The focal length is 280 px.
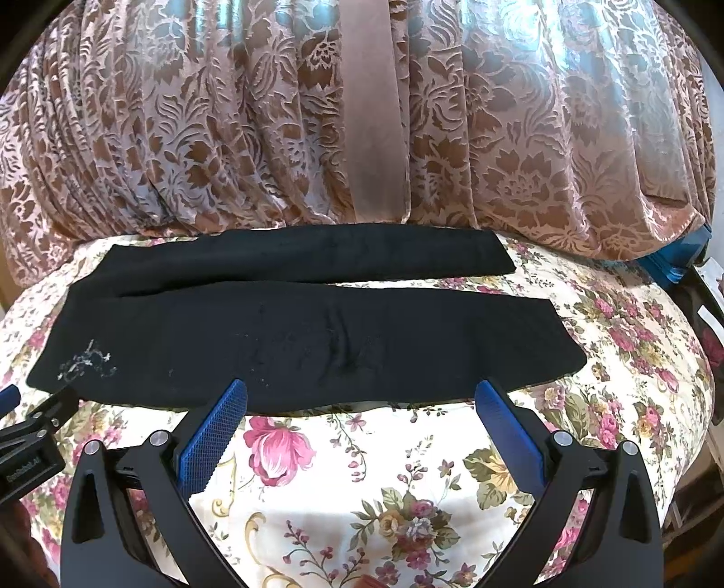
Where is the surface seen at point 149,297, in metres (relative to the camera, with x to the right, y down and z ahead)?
(-0.328, -0.009, 0.339)

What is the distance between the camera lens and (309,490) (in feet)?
0.597

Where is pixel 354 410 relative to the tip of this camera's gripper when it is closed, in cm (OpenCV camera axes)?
(-0.9, 6.4, 11.8)

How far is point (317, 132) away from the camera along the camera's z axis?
460 mm

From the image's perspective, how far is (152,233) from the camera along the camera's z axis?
1.641ft

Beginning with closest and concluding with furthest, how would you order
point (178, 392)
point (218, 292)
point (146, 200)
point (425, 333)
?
point (178, 392), point (425, 333), point (218, 292), point (146, 200)

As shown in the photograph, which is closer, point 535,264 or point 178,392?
point 178,392

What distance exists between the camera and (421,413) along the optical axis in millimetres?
246

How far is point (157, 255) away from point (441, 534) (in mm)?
566

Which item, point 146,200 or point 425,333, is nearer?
point 425,333

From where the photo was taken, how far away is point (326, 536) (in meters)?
0.152

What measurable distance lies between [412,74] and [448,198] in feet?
0.888

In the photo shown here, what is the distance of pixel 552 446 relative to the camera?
2.42 inches

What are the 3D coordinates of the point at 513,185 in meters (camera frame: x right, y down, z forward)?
(0.299, -0.232, 0.460)

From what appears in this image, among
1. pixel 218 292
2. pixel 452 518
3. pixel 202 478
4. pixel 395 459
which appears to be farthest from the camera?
pixel 218 292

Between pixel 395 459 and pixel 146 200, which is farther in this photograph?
pixel 146 200

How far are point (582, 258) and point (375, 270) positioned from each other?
0.524 metres

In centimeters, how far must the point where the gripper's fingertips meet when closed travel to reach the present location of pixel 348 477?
12.2

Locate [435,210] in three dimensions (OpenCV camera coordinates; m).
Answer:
(0.157, -0.199, 0.566)

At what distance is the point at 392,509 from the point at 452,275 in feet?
1.151

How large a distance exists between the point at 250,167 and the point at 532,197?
0.547 metres

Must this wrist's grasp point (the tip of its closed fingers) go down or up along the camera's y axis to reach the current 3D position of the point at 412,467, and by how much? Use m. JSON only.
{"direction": "down", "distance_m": 0.100}

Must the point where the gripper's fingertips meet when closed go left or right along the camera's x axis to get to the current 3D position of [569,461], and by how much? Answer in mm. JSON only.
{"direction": "right", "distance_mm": 58}

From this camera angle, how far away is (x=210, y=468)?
0.071m

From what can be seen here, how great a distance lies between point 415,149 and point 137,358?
1.798 feet

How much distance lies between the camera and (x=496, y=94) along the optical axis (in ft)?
1.163

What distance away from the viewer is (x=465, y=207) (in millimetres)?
552
